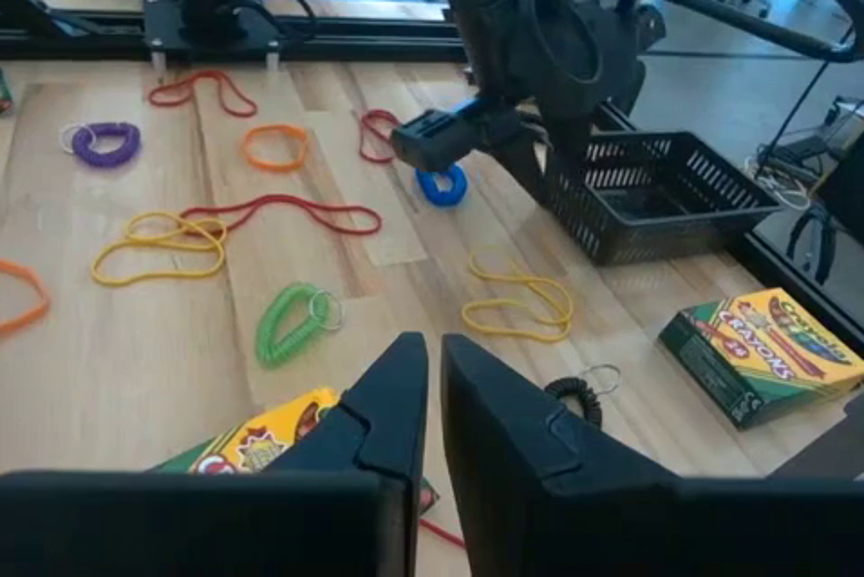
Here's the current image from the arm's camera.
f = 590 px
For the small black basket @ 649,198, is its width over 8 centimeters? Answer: yep
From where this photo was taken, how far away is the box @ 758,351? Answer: 34.6 centimeters or so.
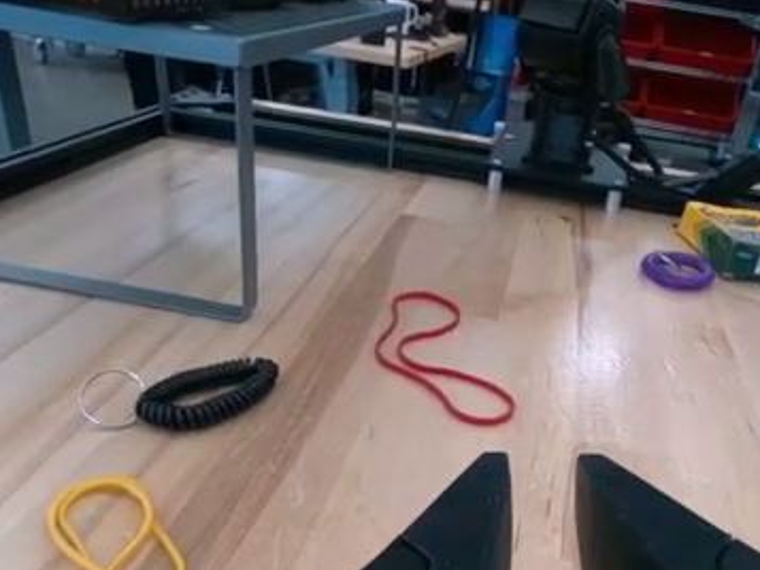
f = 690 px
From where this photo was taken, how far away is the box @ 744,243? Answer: 49.9 centimeters or so.
